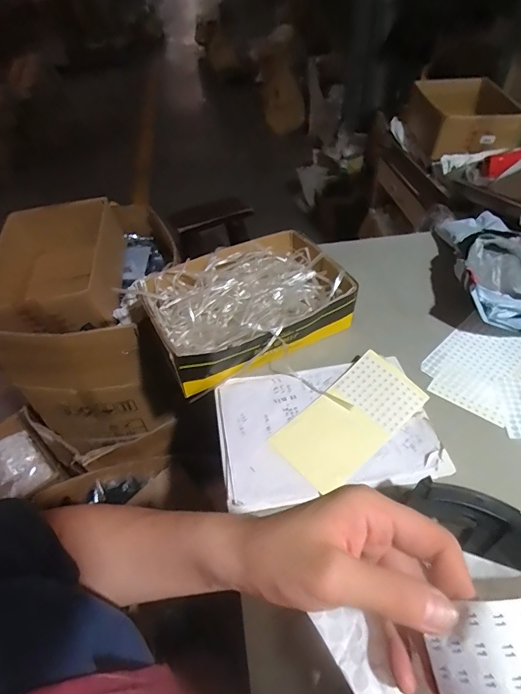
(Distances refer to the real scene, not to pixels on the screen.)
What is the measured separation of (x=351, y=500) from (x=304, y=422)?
1.322ft

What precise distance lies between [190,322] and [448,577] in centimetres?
58.9

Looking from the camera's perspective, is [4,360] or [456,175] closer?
[4,360]

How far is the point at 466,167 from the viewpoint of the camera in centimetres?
111.4

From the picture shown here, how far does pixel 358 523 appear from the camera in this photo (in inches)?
8.88

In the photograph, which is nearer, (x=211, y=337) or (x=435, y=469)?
(x=435, y=469)

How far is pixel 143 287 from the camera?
0.732m

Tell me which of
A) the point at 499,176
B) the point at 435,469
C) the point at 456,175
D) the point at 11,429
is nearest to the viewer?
the point at 435,469

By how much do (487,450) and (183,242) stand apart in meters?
1.294

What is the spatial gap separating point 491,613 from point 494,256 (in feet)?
2.520

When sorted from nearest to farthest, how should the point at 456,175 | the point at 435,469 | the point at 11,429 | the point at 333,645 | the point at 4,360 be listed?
1. the point at 333,645
2. the point at 435,469
3. the point at 4,360
4. the point at 456,175
5. the point at 11,429

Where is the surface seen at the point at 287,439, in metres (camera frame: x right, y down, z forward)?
(0.041, 0.142, 0.618)

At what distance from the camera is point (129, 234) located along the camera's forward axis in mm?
1083

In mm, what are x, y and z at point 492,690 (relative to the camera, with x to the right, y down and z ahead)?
(107, 159, 187)

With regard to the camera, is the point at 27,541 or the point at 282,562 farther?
the point at 27,541

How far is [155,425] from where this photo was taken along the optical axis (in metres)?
1.007

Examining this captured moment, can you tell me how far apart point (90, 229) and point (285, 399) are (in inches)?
27.83

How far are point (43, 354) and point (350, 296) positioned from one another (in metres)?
0.620

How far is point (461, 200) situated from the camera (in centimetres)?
114.3

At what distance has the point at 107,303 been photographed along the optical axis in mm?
807

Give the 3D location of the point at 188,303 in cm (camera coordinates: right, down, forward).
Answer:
(-13.4, -8.0, 75.1)

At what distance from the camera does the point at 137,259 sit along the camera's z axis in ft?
3.335

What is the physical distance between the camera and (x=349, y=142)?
2.590m
